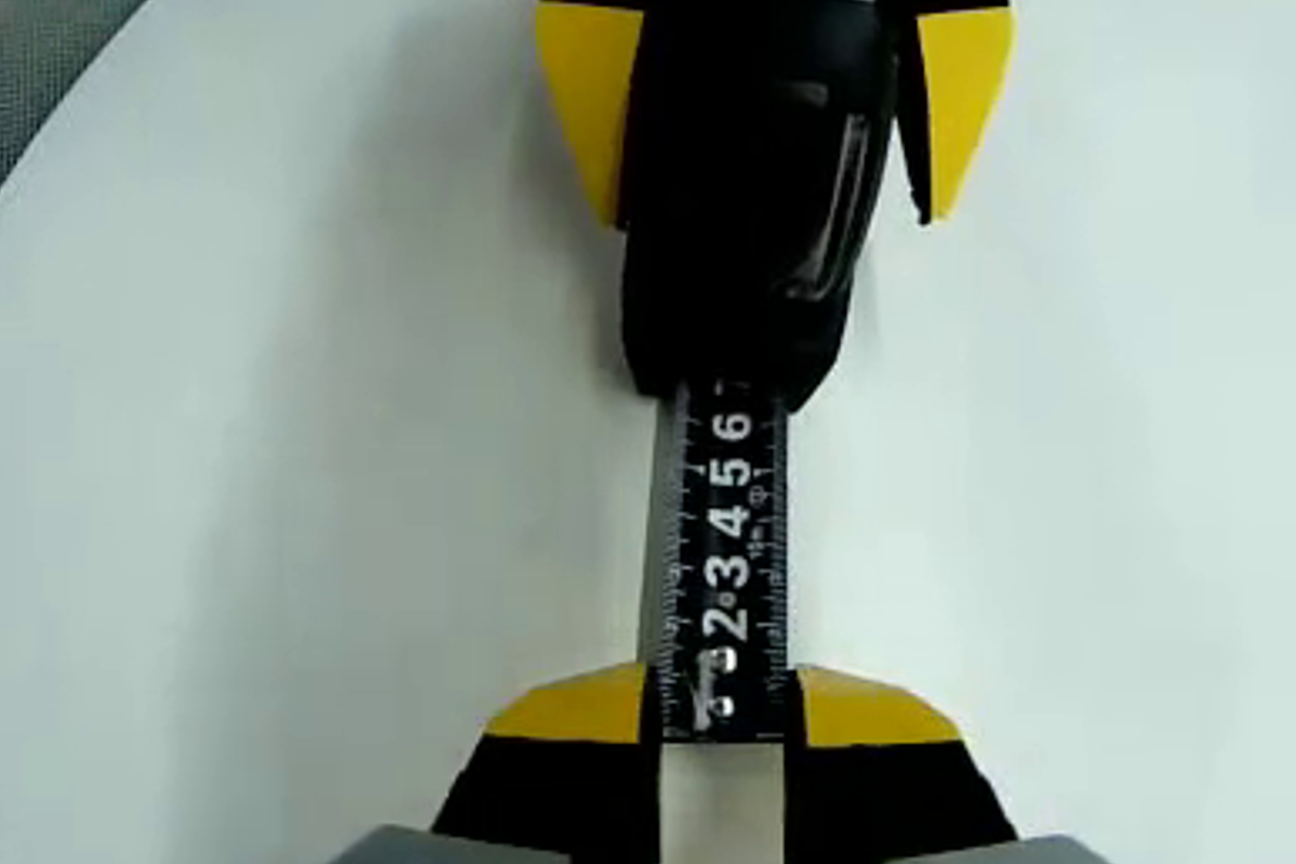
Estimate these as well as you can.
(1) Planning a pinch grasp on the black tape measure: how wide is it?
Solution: About 2.2 cm across.
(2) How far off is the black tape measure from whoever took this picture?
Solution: It's 12.6 cm away.
